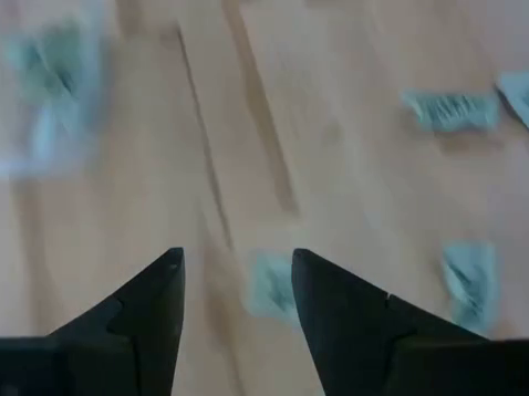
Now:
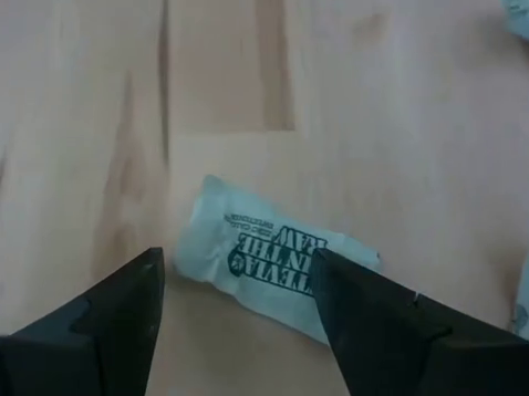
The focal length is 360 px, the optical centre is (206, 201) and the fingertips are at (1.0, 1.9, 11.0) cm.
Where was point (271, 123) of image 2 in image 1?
[284, 207]
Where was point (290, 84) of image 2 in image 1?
[291, 179]
